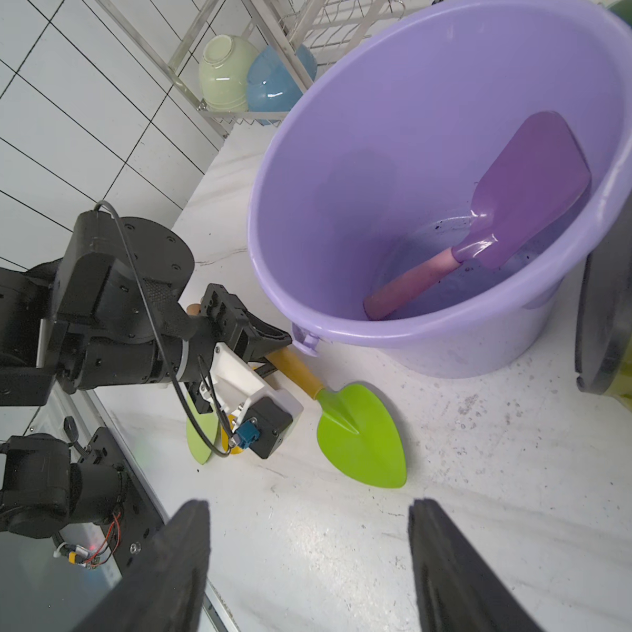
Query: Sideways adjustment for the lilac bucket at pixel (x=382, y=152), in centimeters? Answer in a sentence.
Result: The arm's lateral step to align the jaws with the lilac bucket at pixel (x=382, y=152) is 5.8 cm to the right.
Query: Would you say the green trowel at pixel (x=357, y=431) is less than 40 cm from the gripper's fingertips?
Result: yep
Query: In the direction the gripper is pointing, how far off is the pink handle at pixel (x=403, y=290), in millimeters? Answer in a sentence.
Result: Projected onto the approach axis, the distance from the fingertips to the pink handle at pixel (x=403, y=290) comes to 232 mm.
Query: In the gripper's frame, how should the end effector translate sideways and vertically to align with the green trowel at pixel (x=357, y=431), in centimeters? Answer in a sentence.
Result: In the end effector's frame, pointing the fingers straight at the green trowel at pixel (x=357, y=431) calls for a shift of 4.0 cm to the right and 14.6 cm down.
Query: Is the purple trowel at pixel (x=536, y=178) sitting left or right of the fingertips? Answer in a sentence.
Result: The purple trowel at pixel (x=536, y=178) lies to the gripper's right.
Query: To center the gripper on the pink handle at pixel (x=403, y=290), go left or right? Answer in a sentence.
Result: To reach the pink handle at pixel (x=403, y=290), the hand has to go right.
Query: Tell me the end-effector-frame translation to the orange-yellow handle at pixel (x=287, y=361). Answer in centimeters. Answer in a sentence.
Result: The TCP reaches the orange-yellow handle at pixel (x=287, y=361) after a tool-frame translation of 2.6 cm to the left, 10.4 cm down and 22.9 cm forward.
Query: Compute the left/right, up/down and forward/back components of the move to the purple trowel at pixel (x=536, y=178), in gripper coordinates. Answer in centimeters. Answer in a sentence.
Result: Using the gripper's own axes, the move from the fingertips to the purple trowel at pixel (x=536, y=178) is 13.8 cm to the right, 6.1 cm up and 17.0 cm forward.
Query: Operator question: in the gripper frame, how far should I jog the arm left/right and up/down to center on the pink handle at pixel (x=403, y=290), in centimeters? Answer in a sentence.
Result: Aligning the claw with the pink handle at pixel (x=403, y=290) in the gripper frame takes 8.0 cm to the right and 3.5 cm down.
